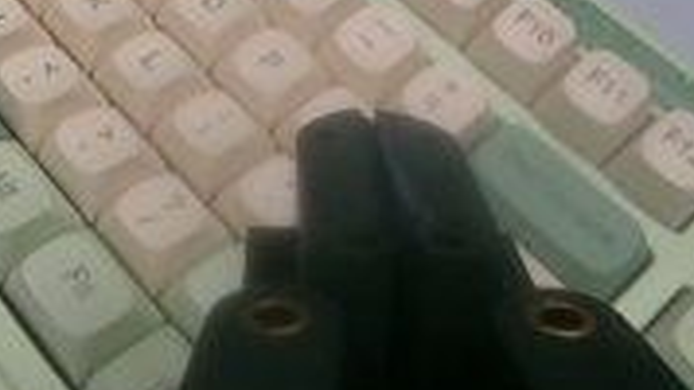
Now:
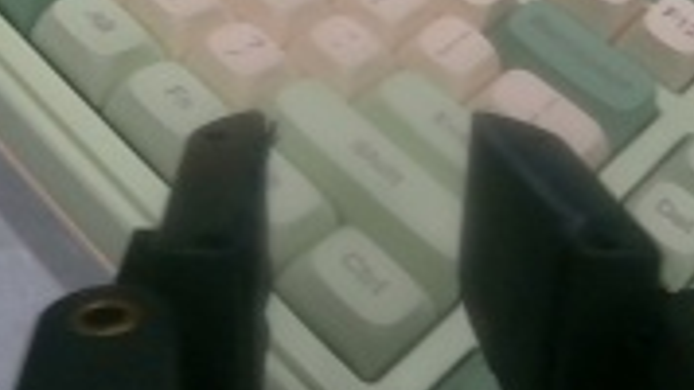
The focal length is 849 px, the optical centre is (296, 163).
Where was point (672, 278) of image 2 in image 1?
out of view
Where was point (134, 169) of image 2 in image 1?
[32, 369]
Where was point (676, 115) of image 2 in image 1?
[672, 260]
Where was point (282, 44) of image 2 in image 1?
[208, 201]
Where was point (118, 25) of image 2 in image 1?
[22, 187]
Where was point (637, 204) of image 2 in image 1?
out of view
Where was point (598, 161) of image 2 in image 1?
hidden
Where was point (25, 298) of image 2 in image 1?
out of view
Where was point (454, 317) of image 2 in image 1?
out of view
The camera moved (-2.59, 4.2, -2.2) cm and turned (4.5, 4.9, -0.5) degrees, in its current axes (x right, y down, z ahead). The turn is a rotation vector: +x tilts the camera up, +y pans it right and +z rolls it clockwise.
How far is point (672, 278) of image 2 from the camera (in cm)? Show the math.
Match in image 1: out of view, so can't triangulate
Estimated depth ≈ 15.5 cm
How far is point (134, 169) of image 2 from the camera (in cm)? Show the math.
Match in image 1: (32, 369)
Lens distortion: small
Corrected for the turn = (32, 369) rotated by (-4.5, -4.9, 0.5) degrees = (-59, 446)
Shift in y = 446 - 169 = 277 px
Pixels from centre = 446 - 163 = 283 px
Depth = (focal length × move down - pixels from centre × move ahead) / shift = (849 × 4.2 - 283 × (-2.2)) / 277 = (3565.8 - (-622.6)) / 277 = 4188.4 / 277 = 15.1 cm
